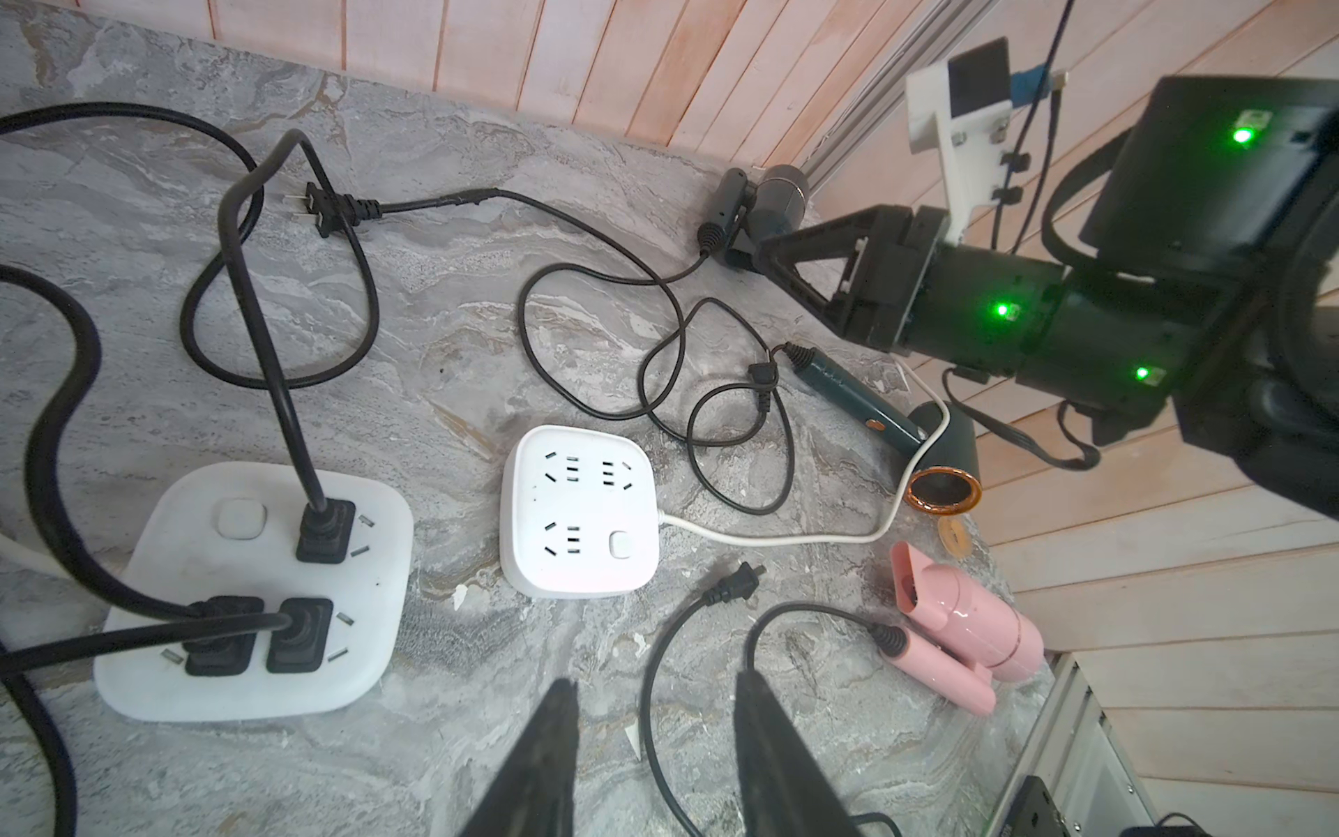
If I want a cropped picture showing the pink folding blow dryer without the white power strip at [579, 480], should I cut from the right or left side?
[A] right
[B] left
B

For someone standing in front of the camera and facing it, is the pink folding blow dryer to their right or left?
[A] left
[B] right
A

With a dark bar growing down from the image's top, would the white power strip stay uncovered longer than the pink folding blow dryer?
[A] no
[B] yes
A

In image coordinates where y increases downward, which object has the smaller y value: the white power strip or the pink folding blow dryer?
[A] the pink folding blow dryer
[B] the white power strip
B

